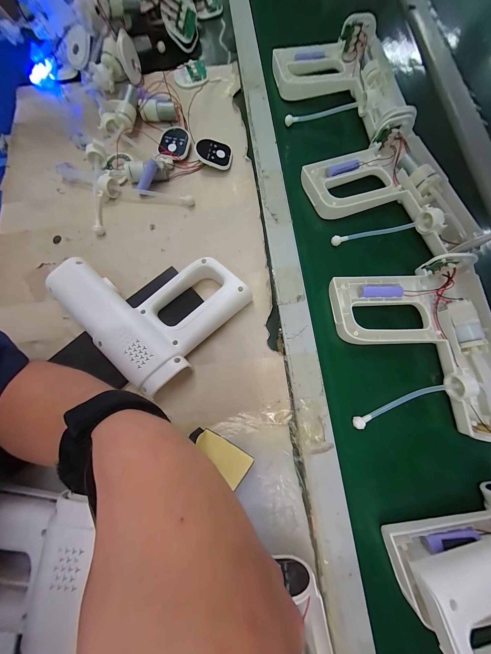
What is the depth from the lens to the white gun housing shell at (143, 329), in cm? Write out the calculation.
Edge pixels: (66, 259), (179, 373)
Actual size parallel to the image plane ≈ 20.9 cm
Size in pixels = √((179 - 66)² + (373 - 259)²) = 161 px
Focal length ≈ 230 px
Distance = focal length × actual size / size in pixels = 230 × 20.9 / 161 = 29.9 cm
